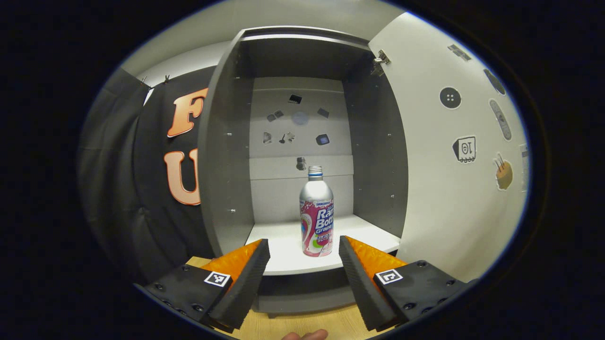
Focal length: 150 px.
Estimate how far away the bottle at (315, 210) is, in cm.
26.8
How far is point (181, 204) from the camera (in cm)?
57.7
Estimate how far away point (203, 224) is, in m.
0.598
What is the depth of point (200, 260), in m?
0.565
